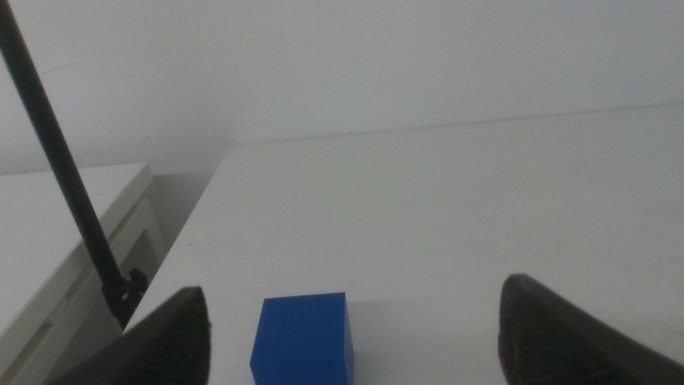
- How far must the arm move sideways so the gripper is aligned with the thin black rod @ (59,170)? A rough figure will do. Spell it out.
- twenty-six centimetres to the left
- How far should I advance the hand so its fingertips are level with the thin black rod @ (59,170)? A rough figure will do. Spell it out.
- thirty-one centimetres
